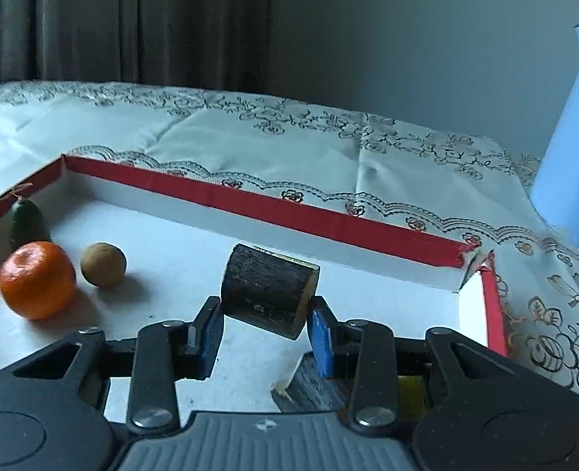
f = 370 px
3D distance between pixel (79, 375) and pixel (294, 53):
122.9cm
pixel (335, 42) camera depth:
104.1cm
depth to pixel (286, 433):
5.5cm
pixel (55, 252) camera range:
17.6cm
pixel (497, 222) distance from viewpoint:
32.1cm
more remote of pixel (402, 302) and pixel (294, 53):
Pixel (294, 53)
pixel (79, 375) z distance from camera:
6.4cm
